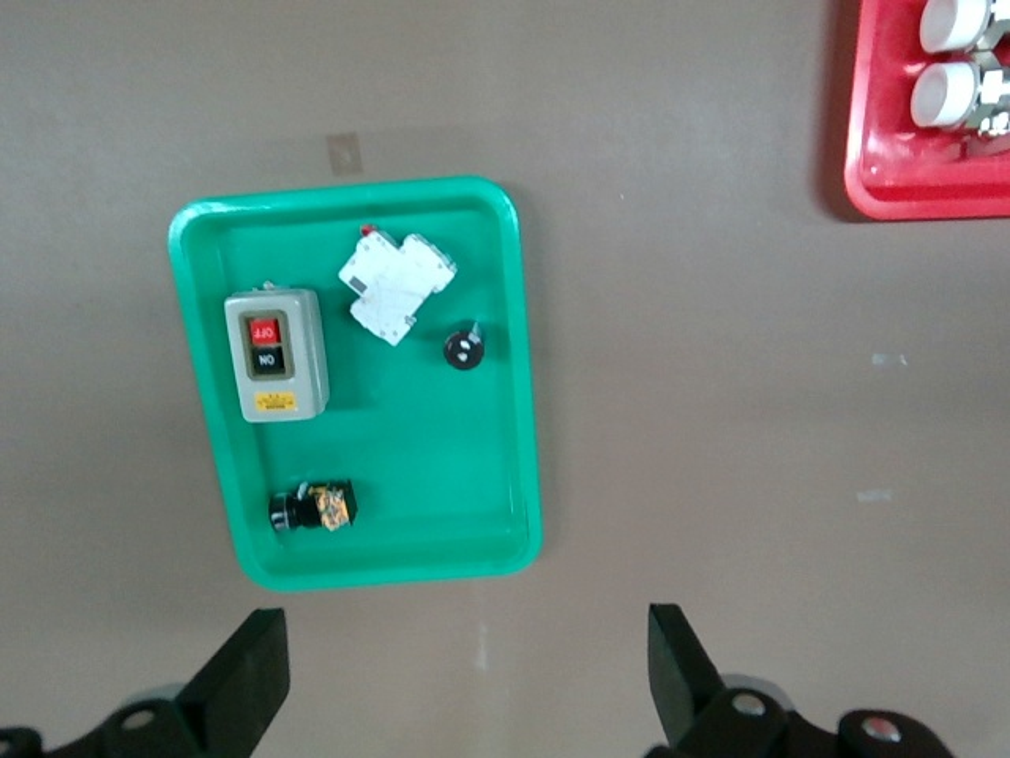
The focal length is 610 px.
Prompt: What sign is the red tray at <906, 172>'s horizontal offset from centre if leftward counts as positive, negative or positive?
Response: negative

Prompt: If the red tray at <906, 172> were knocked straight sideways toward the closer of the photo's left and right edges, which edge would it head for, right or left?
Response: right

